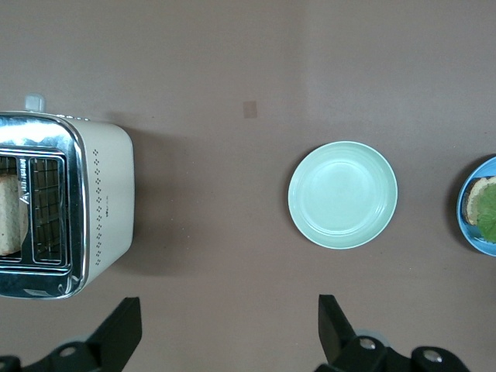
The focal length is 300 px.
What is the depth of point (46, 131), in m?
0.37
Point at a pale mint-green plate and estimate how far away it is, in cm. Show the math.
Pixel: (342, 194)
Edges: (287, 195), (397, 195)
Apparent size = 397 - 287 = 110 px
Actual size ~ 20.2 cm
Depth = focal length * actual size / apparent size = 300 * 20.2 / 110 = 55.1 cm
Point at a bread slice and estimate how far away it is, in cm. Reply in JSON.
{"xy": [10, 213], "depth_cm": 38.8}
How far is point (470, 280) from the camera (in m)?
0.59
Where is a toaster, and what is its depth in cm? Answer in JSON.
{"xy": [100, 202], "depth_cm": 42.1}
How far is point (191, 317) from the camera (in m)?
0.60
